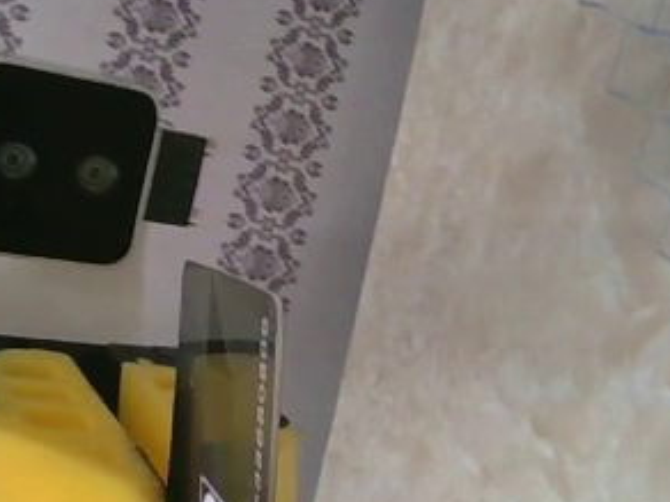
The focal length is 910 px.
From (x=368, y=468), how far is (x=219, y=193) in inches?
10.36

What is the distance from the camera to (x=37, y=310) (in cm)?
20.1

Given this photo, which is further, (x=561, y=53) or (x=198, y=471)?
(x=561, y=53)

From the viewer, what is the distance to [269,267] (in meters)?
0.764

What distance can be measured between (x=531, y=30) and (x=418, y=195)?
149mm

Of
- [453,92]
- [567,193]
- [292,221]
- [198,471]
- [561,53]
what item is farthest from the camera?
[292,221]

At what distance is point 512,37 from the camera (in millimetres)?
570

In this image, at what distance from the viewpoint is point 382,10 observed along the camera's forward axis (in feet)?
2.602

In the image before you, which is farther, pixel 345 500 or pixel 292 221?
pixel 292 221

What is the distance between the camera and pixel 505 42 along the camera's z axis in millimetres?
575

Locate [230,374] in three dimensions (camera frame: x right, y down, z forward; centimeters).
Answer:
(-1.2, 1.4, 10.4)

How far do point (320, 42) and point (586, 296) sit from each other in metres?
0.419

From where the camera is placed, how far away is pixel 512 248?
1.669 ft

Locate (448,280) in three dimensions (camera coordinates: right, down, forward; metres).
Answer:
(0.070, 0.018, 0.574)

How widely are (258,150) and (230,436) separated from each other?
66.8 centimetres

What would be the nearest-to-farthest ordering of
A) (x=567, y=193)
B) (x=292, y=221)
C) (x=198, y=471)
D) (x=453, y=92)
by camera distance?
(x=198, y=471), (x=567, y=193), (x=453, y=92), (x=292, y=221)

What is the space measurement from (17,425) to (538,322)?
36.7 centimetres

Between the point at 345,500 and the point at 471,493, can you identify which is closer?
the point at 471,493

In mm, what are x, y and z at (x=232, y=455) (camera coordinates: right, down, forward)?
(-12, 23, 102)

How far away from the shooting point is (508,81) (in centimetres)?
56.0

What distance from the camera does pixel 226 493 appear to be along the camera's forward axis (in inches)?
4.09

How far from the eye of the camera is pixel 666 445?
36.1 cm

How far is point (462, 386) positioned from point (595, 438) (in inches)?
5.15
